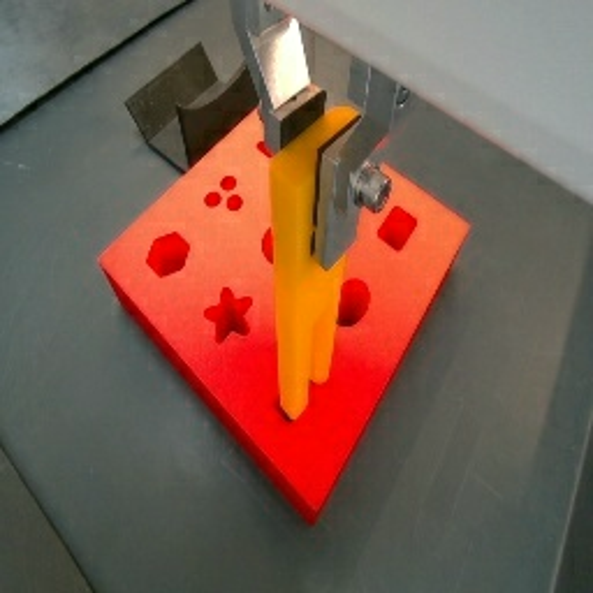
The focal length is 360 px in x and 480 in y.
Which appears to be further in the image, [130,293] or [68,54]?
[68,54]

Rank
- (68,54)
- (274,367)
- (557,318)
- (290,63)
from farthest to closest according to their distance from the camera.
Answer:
(68,54) → (557,318) → (274,367) → (290,63)

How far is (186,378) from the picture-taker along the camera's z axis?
29.8 cm

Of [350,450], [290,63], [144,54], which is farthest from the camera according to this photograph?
[144,54]

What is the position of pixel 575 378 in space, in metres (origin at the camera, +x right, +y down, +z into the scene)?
(0.250, 0.052, 0.314)

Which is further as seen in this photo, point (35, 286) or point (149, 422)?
point (35, 286)

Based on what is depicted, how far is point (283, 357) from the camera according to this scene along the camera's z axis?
192 mm

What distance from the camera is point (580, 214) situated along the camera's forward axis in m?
0.395

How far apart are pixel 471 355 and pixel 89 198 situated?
406mm

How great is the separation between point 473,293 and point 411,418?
0.401 ft

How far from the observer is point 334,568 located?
25.2cm

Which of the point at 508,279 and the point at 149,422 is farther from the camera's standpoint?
the point at 508,279

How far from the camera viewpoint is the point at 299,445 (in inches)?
9.39

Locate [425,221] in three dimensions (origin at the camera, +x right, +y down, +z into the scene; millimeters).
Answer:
(120, -52, 320)

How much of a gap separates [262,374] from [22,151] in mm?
379

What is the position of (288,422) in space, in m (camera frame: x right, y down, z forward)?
(-0.001, 0.063, 0.245)

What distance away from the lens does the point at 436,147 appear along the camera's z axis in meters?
0.436

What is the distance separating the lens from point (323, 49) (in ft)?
1.703

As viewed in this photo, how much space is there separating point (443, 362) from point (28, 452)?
13.61 inches

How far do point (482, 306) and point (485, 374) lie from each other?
5.3 cm

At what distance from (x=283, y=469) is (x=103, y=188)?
31.5cm

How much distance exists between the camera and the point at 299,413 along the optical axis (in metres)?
0.239

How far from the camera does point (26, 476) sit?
27.4cm
